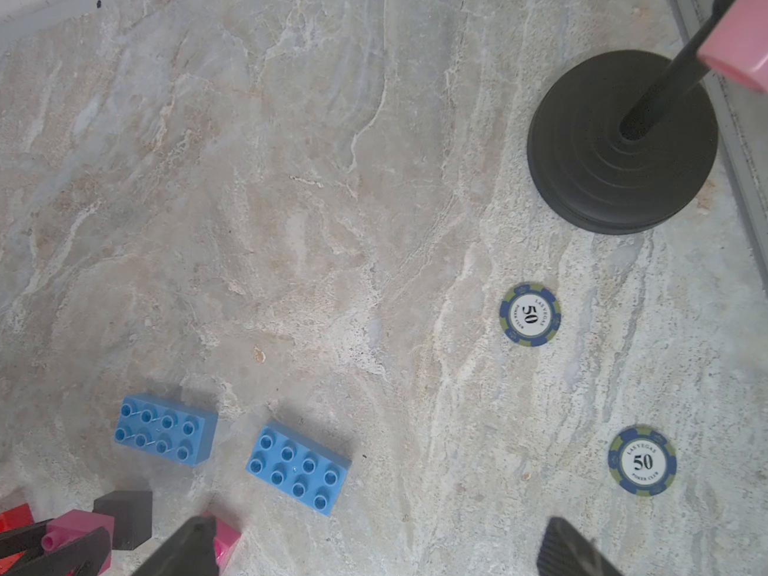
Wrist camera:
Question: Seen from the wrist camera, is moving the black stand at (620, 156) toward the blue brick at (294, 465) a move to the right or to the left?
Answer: Left

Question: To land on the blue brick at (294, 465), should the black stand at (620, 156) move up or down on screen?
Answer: Down

